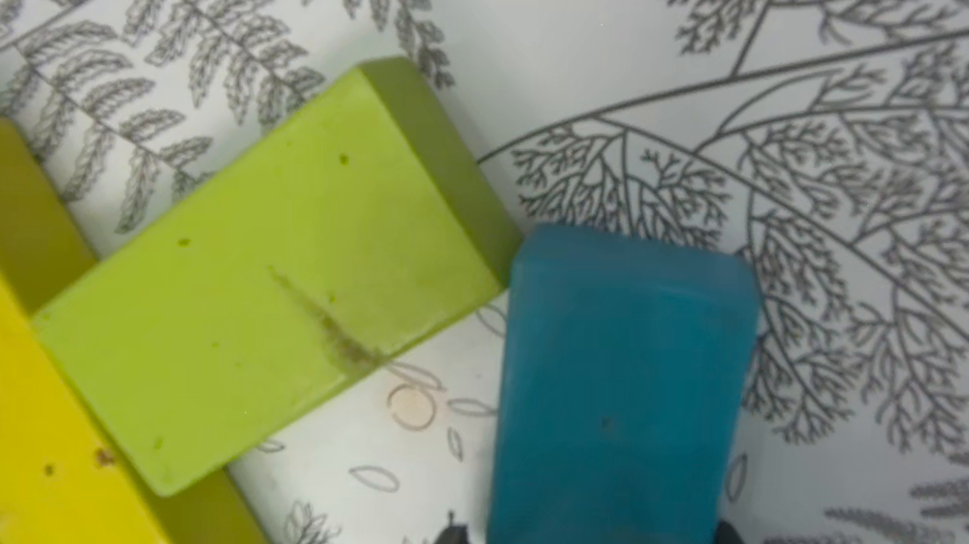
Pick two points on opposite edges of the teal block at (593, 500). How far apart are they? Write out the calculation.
Real span ≈ 2.8 cm
Opposite edges: (490, 490), (716, 514)
Span in the image = √((716 - 490)² + (514 - 490)²) = 227 px
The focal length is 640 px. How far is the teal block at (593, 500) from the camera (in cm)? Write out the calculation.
Depth = focal length × real span / span in the image = 640 × 2.8 / 227 = 7.9 cm
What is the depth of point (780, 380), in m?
0.09
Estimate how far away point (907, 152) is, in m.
0.08
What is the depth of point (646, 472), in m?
0.08
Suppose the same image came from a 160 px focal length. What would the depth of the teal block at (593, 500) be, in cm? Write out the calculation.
Depth = focal length × real span / span in the image = 160 × 2.8 / 227 = 2.0 cm
